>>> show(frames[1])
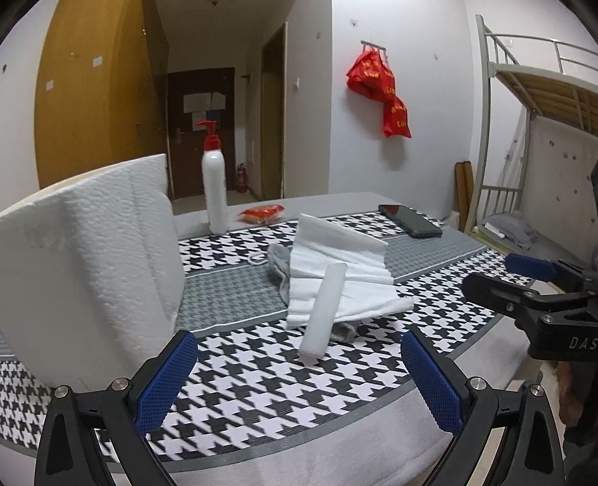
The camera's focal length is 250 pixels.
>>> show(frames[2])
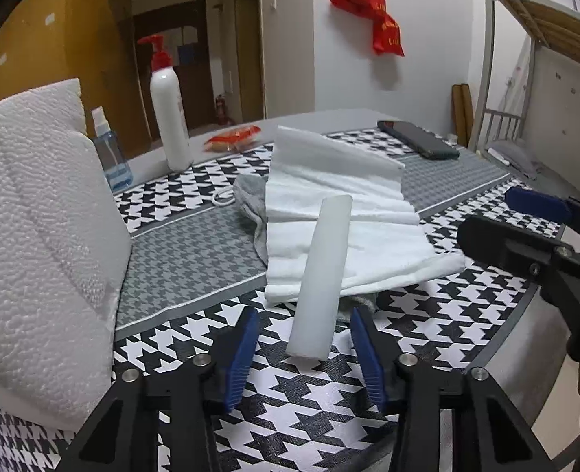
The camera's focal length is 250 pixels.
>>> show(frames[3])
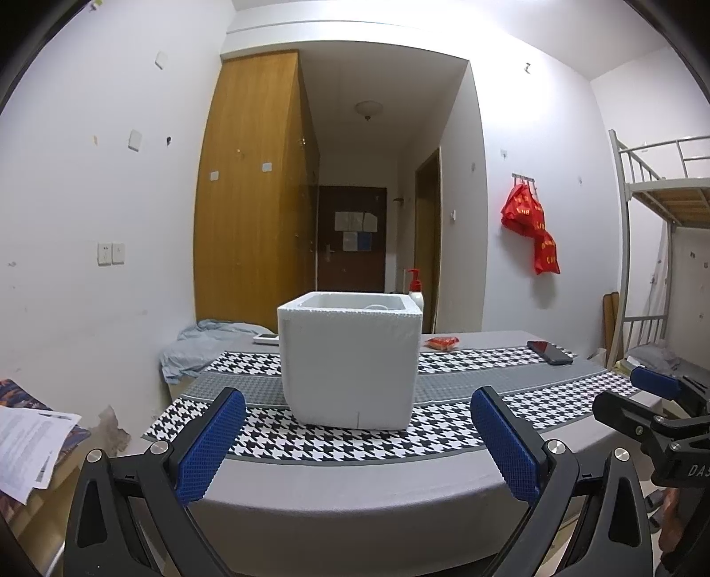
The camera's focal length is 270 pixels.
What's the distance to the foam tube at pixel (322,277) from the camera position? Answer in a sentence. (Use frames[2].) The z-distance from the camera to the foam tube at pixel (322,277) is 134 millimetres.
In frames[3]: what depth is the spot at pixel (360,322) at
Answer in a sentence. The spot at pixel (360,322) is at a depth of 313 millimetres.
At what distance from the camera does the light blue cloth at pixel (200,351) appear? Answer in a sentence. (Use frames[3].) The camera is separated from the light blue cloth at pixel (200,351) by 1210 millimetres.
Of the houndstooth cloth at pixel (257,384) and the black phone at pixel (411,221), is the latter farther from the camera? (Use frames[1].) yes
